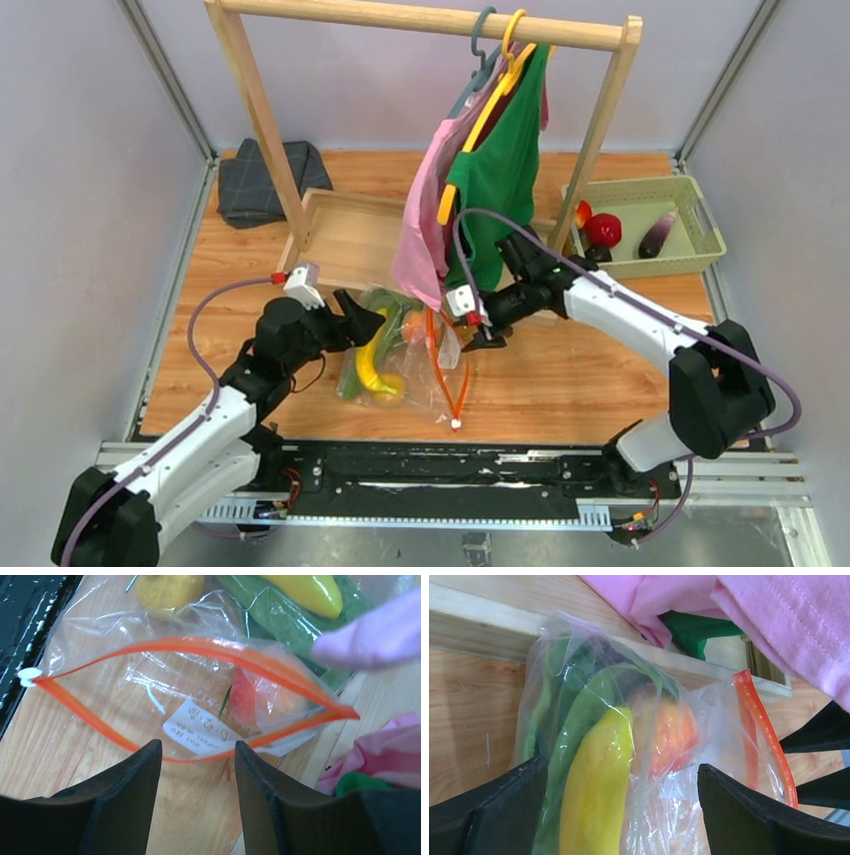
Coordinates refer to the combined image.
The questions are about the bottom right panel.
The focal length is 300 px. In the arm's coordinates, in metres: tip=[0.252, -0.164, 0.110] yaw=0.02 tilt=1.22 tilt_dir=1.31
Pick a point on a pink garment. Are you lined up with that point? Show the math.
Pink garment: pixel (802, 612)
Spot straight below the gripper: (614, 768)
Error right in the picture ~ 0.028 m
Error up in the picture ~ 0.056 m
Picture right, in the arm's axes = (cos(yaw), sin(yaw)) = (cos(0.02), sin(0.02)) = (1.000, 0.020)
Picture up, in the arm's axes = (-sin(yaw), cos(yaw)) = (-0.020, 1.000)
Move = error right * picture right + error up * picture up = 0.028 * (1.000, 0.020) + 0.056 * (-0.020, 1.000) = (0.027, 0.057) m
Target = tip + move = (0.252, -0.164) + (0.027, 0.057) = (0.279, -0.107) m
Length of the move = sqrt(0.027**2 + 0.057**2) = 0.063 m
Lined up (within 0.02 m)? 0.063 >= 0.02, so no
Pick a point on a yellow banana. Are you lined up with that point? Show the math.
Yellow banana: pixel (591, 803)
Spot straight below the gripper: (614, 768)
Error right in the picture ~ -0.008 m
Error up in the picture ~ -0.019 m
Picture right, in the arm's axes = (cos(yaw), sin(yaw)) = (cos(0.02), sin(0.02)) = (1.000, 0.020)
Picture up, in the arm's axes = (-sin(yaw), cos(yaw)) = (-0.020, 1.000)
Move = error right * picture right + error up * picture up = -0.008 * (1.000, 0.020) + (-0.019) * (-0.020, 1.000) = (-0.008, -0.019) m
Target = tip + move = (0.252, -0.164) + (-0.008, -0.019) = (0.244, -0.183) m
Length of the move = sqrt((-0.008)**2 + (-0.019)**2) = 0.021 m
Lined up (within 0.02 m)? 0.021 >= 0.02, so no
